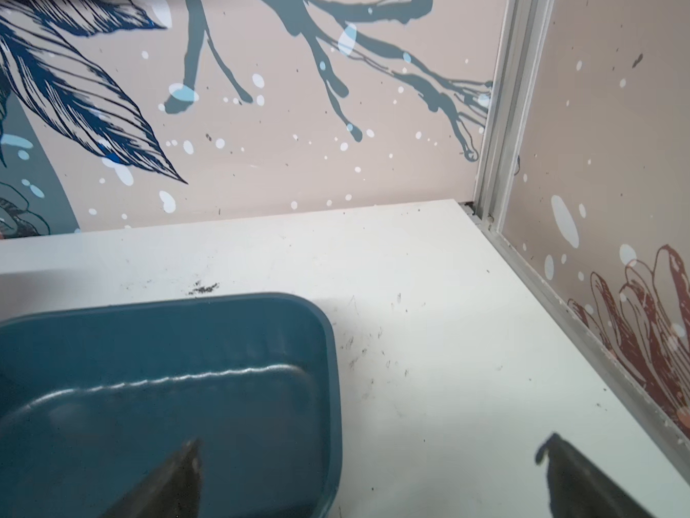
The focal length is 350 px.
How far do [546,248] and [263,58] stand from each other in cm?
40.3

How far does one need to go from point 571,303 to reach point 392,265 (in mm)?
211

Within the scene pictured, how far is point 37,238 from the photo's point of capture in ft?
1.519

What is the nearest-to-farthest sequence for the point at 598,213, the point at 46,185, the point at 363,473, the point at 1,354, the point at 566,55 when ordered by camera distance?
1. the point at 363,473
2. the point at 1,354
3. the point at 598,213
4. the point at 566,55
5. the point at 46,185

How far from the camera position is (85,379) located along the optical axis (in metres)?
0.272

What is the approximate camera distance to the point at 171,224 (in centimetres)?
49.9

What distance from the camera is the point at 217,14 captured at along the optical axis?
15.39 inches

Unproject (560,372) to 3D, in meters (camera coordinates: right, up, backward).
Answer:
(0.176, -0.086, -0.265)

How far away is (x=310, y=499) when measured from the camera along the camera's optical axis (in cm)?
20.6

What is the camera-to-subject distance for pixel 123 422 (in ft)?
0.831

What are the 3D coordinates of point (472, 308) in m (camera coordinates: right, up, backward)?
(0.126, -0.045, -0.328)

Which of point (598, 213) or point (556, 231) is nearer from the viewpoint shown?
point (598, 213)

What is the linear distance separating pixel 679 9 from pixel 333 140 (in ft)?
1.154

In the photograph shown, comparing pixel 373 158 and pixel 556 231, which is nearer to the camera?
pixel 556 231

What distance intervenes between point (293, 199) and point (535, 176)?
325 millimetres

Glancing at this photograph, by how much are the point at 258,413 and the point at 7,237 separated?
0.452 meters

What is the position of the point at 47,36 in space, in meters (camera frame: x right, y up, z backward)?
(-0.304, 0.216, -0.388)

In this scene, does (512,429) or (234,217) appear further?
(234,217)

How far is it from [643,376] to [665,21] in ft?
0.904

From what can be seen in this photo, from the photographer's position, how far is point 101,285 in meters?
0.385

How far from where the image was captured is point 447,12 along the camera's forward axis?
400 millimetres

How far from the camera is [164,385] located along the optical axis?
275 mm

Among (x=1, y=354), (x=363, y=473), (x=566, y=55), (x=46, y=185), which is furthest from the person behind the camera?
(x=46, y=185)
